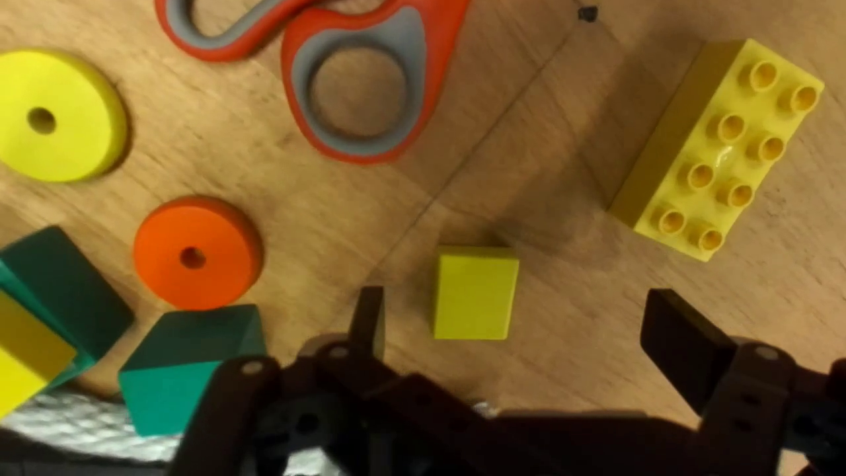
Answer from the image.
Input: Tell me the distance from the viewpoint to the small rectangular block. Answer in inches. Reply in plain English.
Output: Roughly 6.6 inches from the viewpoint.
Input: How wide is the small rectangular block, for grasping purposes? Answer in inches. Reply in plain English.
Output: Around 1.1 inches, I'd say.
